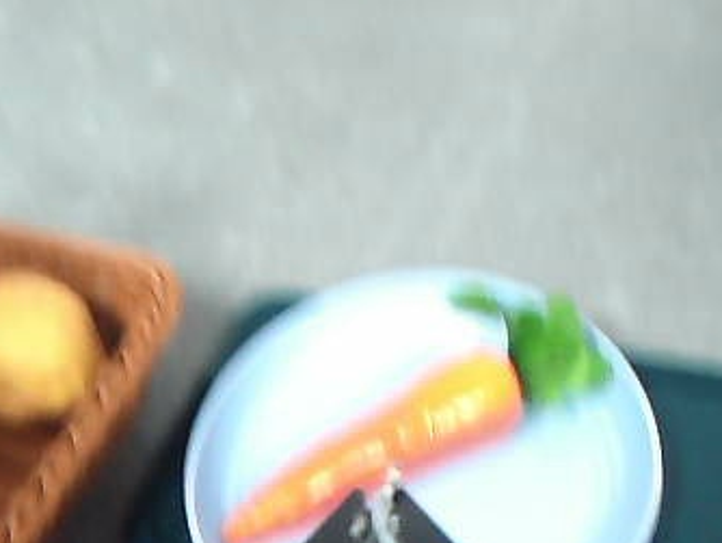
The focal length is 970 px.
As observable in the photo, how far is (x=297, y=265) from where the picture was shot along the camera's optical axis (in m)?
0.532

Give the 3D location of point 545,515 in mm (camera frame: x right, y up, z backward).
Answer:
(77, -101, -397)

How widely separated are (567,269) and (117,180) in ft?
0.924

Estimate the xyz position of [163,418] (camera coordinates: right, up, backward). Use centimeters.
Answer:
(-9.6, -7.1, -47.1)

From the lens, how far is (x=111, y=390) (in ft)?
1.328

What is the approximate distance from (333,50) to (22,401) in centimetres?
34.1

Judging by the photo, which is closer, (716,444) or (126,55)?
(716,444)

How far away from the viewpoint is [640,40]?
0.627m

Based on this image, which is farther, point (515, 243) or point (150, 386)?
point (515, 243)

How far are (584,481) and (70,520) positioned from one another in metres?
0.229

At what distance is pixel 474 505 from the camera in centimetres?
40.6

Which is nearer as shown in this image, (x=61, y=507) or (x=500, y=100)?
(x=61, y=507)

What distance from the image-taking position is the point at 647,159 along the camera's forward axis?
551 mm

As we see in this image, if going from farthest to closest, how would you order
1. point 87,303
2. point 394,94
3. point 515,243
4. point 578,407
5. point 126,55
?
point 126,55
point 394,94
point 515,243
point 87,303
point 578,407

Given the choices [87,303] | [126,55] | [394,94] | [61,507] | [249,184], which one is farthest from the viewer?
[126,55]

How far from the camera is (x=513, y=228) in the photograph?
0.528 m

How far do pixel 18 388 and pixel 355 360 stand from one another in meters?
0.151

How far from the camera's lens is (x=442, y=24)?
2.201ft

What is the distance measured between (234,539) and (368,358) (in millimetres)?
111

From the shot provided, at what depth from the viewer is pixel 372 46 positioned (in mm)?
665

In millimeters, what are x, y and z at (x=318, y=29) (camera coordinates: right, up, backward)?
(-29, 168, -688)

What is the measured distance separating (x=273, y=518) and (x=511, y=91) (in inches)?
13.02

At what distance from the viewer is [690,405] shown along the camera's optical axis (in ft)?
1.409
